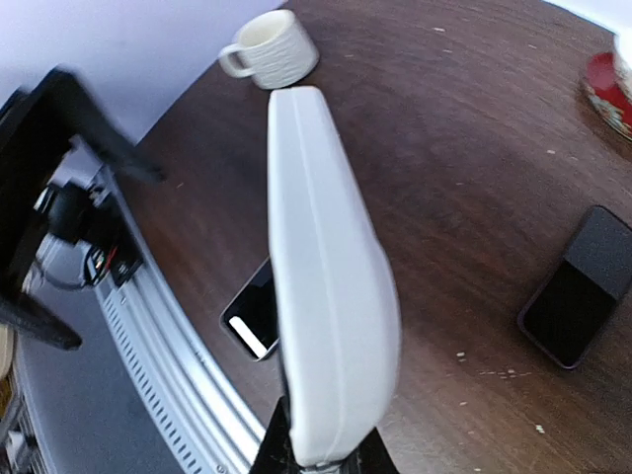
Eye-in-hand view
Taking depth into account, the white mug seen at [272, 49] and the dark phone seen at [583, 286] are 45.1 cm apart.
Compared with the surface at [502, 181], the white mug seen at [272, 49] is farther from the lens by 9.9 cm.
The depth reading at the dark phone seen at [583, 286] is 22.9 cm.
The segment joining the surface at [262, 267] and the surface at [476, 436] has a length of 27.5 cm.
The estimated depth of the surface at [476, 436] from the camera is 22.9 cm.
